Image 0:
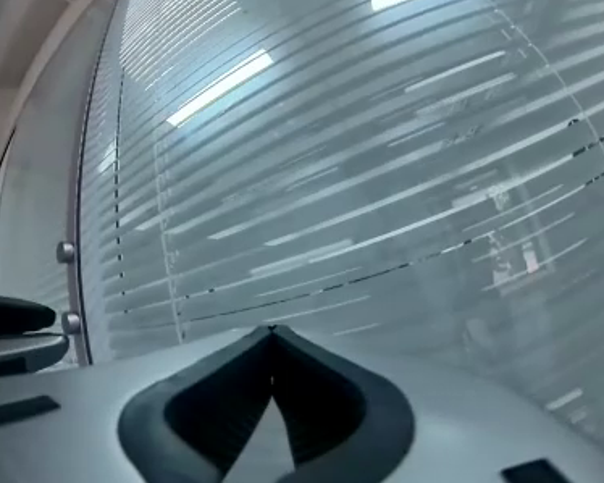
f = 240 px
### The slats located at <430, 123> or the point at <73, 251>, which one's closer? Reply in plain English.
Of the point at <73, 251> and the slats located at <430, 123>, the camera is closer to the slats located at <430, 123>.

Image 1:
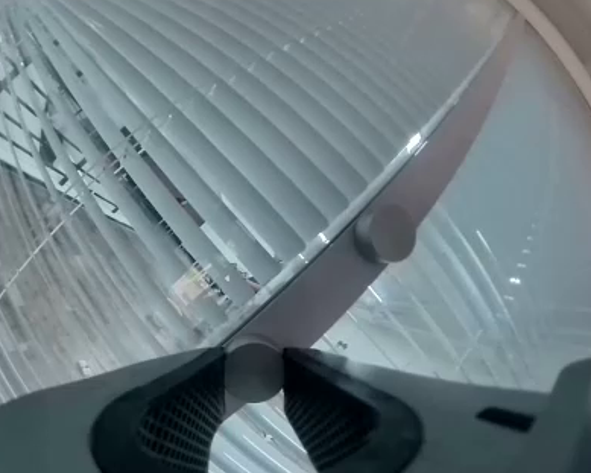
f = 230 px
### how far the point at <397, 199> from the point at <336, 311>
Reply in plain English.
The vector from the point at <397, 199> to the point at <336, 311> has a length of 2.8 inches.

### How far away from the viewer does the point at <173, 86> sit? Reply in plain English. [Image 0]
The point at <173, 86> is at a depth of 9.5 inches.

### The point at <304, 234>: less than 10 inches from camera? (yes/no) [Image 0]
Yes.

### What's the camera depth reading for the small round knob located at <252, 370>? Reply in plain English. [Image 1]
Measured from the camera, the small round knob located at <252, 370> is 3.9 inches away.

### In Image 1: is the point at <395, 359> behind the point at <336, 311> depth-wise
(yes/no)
Yes.

